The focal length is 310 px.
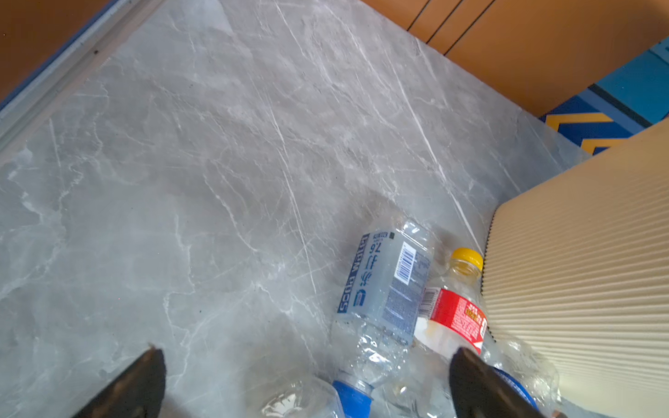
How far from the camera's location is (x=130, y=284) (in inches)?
9.17

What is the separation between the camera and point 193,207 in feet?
0.886

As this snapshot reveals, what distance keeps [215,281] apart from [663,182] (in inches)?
14.00

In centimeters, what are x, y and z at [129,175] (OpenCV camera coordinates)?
(-18.0, -2.7, 25.5)

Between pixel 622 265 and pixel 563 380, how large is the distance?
13.6 centimetres

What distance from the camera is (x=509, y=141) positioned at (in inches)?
19.49

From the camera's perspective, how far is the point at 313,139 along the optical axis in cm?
34.7

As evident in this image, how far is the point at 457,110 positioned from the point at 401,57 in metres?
0.111

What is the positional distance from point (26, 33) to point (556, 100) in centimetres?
70.3

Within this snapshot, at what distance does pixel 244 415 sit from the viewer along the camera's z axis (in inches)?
9.49

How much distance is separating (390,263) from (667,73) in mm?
502

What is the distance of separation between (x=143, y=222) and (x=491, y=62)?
0.535m

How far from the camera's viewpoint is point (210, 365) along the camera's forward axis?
0.241 m

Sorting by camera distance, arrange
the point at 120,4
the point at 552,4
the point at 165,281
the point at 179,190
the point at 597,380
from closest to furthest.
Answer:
the point at 165,281 → the point at 179,190 → the point at 597,380 → the point at 120,4 → the point at 552,4

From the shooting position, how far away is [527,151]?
0.505 meters

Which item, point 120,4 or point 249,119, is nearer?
point 249,119

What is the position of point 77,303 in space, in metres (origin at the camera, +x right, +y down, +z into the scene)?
(-0.189, 0.065, 0.215)

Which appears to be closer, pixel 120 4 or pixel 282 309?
pixel 282 309

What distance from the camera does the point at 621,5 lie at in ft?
1.337

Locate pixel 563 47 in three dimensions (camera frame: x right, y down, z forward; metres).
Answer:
(0.326, -0.218, 0.462)

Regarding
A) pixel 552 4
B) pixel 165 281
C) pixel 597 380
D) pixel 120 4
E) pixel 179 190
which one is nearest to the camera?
pixel 165 281

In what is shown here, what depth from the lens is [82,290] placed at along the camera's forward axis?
0.219 m

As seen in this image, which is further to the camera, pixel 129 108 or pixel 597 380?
pixel 597 380
